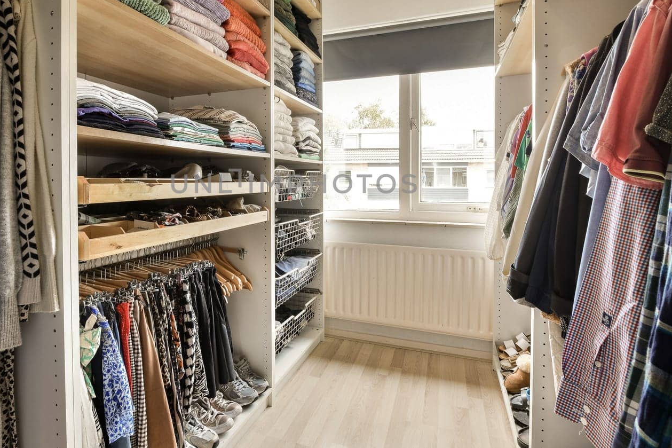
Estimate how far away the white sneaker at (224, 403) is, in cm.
162.2
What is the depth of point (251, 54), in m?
1.56
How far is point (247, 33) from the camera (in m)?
1.50
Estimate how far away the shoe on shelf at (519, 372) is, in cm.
176.3
